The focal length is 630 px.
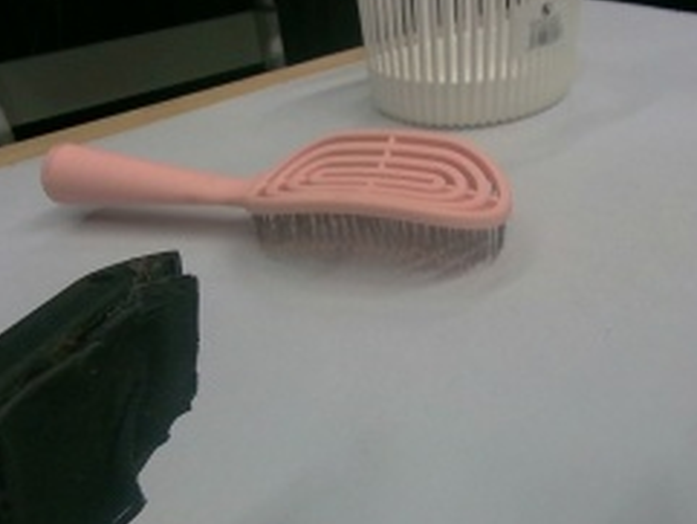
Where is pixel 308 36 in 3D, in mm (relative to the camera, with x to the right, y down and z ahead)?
(-122, -712, 2009)

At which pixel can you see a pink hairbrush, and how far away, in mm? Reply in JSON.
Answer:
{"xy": [319, 192], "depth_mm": 266}

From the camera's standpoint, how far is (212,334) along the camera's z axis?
25.3cm

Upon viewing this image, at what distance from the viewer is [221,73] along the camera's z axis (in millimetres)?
1968

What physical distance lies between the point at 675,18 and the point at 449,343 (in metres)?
0.528

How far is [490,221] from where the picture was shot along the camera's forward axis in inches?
9.88

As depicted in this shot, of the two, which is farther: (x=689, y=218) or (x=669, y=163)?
(x=669, y=163)

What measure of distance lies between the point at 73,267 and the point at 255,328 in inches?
4.18

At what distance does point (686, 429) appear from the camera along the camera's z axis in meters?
0.183

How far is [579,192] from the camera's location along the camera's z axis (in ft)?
1.031

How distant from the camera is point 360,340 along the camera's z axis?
239 mm

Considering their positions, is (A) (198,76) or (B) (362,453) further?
(A) (198,76)

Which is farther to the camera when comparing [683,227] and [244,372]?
[683,227]

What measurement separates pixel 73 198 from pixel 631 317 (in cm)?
26.8

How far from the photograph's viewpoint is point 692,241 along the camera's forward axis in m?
0.266

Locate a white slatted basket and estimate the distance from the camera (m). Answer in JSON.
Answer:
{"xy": [472, 24], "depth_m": 0.359}

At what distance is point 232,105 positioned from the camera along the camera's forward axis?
1.579 feet

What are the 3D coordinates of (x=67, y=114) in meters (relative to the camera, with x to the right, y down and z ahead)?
(-0.728, -0.389, 1.765)

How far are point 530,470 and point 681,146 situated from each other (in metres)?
0.256
